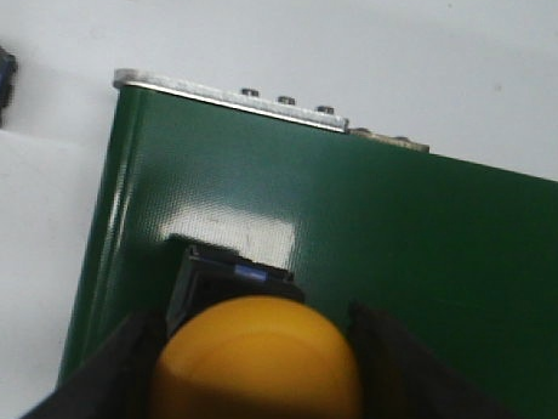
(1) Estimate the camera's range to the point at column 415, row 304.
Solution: Depth: 0.222 meters.
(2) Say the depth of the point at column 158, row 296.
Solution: Approximately 0.201 meters.
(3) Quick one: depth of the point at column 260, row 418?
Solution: It's 0.101 meters away.
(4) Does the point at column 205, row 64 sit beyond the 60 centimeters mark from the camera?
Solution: No
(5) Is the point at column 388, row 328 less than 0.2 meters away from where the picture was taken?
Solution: Yes
